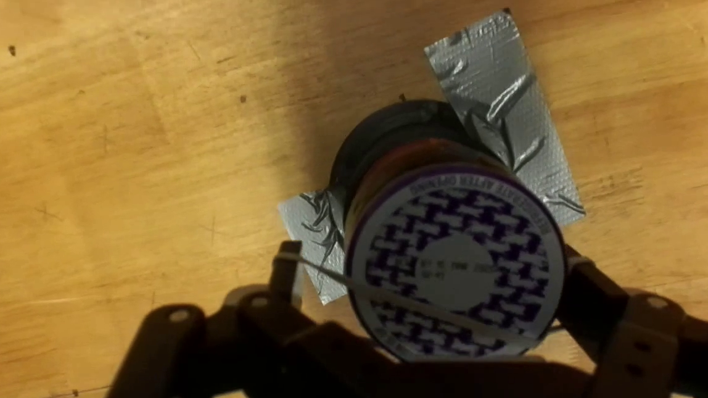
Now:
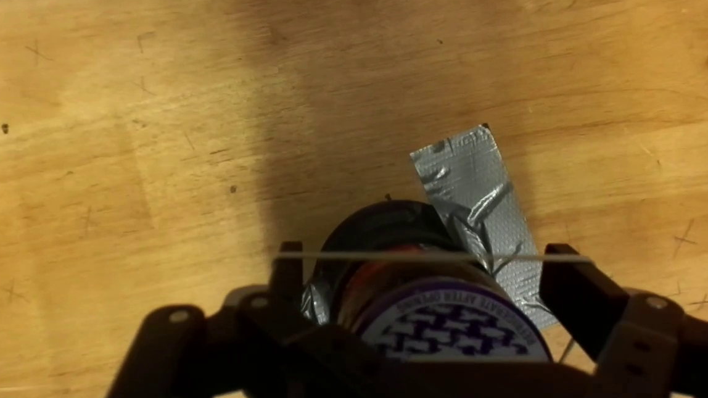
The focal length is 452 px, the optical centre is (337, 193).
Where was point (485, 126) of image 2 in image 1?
[506, 12]
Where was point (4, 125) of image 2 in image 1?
[11, 47]
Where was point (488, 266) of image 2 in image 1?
[508, 163]
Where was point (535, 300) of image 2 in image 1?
[558, 197]
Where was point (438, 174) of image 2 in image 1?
[455, 70]
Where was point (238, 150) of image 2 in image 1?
[245, 57]
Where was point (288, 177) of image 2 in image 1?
[298, 83]
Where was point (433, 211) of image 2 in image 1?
[450, 110]
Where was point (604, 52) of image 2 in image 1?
out of view
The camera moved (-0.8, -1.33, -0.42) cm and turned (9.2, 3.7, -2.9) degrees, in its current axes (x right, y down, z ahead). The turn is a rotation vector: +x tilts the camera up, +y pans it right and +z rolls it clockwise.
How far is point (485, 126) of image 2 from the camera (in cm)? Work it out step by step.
Match in image 1: (506, 12)
Lens distortion: small
Without the rotation = (506, 12) rotated by (-9.2, -3.7, 2.9) degrees = (473, 102)
Disparity in y = 102 - 126 = -24 px
Pixels from centre = 102 - 193 = -91 px
Depth = (focal length * move down - pixels from centre * move ahead) / disparity = (452 * (-1.33) - (-91) * (-0.42)) / (-24) = (-601.16 - 38.22) / (-24) = -639.38 / (-24) = 26.6 cm
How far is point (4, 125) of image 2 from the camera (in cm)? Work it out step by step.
Match in image 1: (11, 47)
Lens distortion: small
Without the rotation = (11, 47) rotated by (-9.2, -3.7, 2.9) degrees = (-14, 102)
Disparity in y = 102 - 125 = -23 px
Pixels from centre = 102 - 193 = -91 px
Depth = (focal length * move down - pixels from centre * move ahead) / disparity = (452 * (-1.33) - (-91) * (-0.42)) / (-23) = (-601.16 - 38.22) / (-23) = -639.38 / (-23) = 27.8 cm
